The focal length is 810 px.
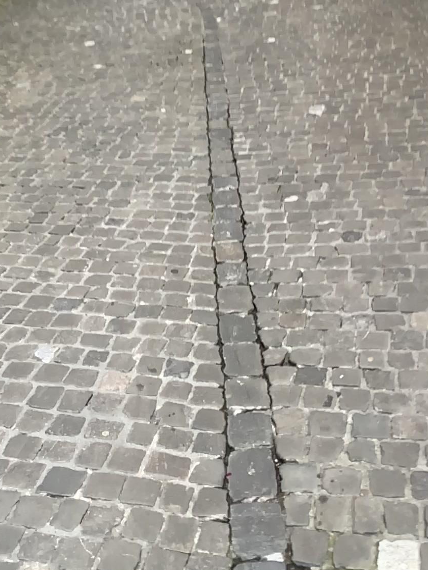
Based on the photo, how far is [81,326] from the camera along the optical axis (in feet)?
9.09

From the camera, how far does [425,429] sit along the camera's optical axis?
86.3 inches

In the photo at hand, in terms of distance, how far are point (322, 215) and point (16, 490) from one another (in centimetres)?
180

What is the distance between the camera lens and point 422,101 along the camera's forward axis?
14.7ft

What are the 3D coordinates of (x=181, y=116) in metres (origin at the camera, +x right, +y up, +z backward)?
(-0.19, 0.99, -4.71)

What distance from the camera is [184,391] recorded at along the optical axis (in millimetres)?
2449

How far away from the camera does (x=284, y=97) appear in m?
4.82

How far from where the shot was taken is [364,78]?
4954 millimetres

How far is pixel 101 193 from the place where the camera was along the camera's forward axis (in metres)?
3.79

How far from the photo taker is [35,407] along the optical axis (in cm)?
241

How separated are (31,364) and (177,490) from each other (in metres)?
0.74

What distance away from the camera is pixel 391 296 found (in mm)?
2798

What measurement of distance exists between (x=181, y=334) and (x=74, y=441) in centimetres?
59

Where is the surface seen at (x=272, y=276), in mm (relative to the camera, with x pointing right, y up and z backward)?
(216, 30, -2998)

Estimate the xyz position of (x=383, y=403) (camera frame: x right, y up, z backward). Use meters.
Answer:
(0.47, -0.33, -2.32)
